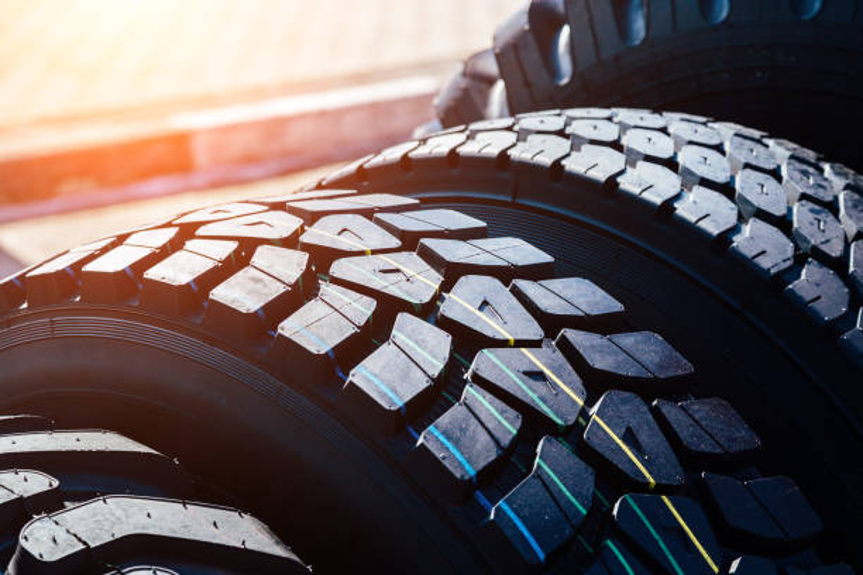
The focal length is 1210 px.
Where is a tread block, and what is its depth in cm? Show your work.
Pixel: (487, 258)
Edge pixels: (416, 252), (553, 264)
Span in the image = sqrt((553 - 416)^2 + (264 - 252)^2) = 138 px
Actual span: about 9.0 cm
Distance = focal length * actual span / span in the image = 1210 * 9.0 / 138 = 78.9 cm
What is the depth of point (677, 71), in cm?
106.0
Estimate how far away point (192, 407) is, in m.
0.761
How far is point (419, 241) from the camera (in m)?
0.802
